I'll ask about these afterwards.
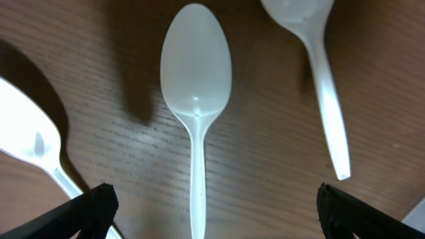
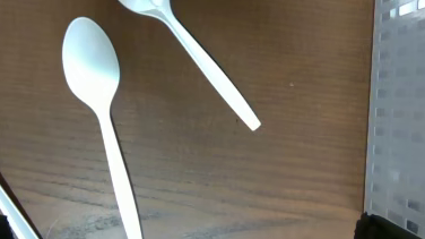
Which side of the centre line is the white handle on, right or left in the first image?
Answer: Right.
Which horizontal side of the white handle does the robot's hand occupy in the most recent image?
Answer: Right.
